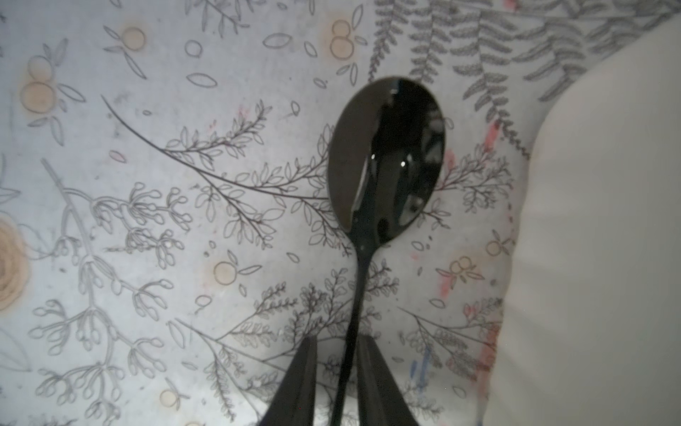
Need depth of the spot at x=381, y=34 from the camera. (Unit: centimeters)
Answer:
Roughly 9 cm
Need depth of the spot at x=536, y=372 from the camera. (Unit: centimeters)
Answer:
Roughly 7 cm
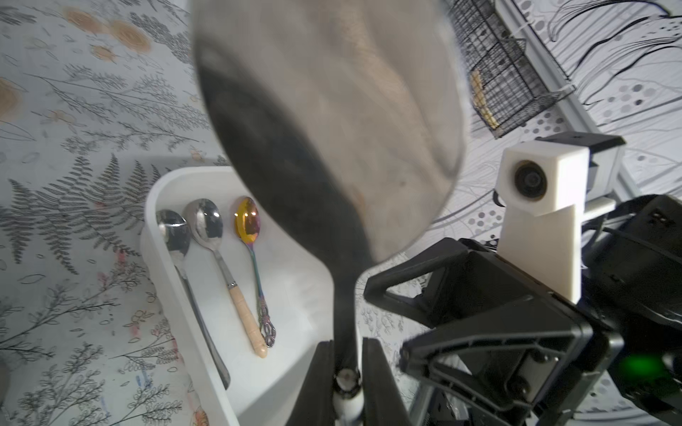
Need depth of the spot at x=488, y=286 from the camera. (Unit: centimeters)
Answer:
Roughly 15 cm
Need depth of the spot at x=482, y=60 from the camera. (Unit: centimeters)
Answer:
Roughly 53 cm
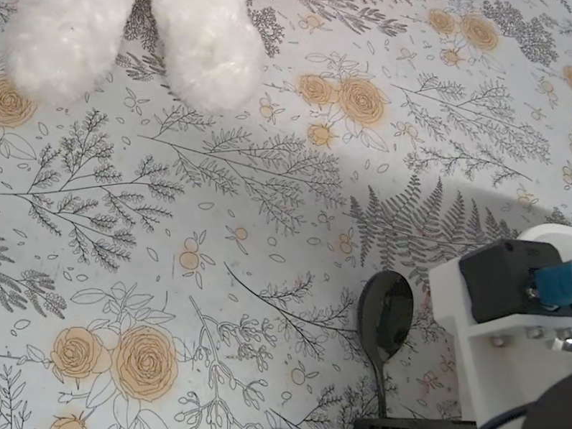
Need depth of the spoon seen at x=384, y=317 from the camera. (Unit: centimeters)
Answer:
Roughly 34 cm
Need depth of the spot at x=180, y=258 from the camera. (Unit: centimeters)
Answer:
Roughly 31 cm
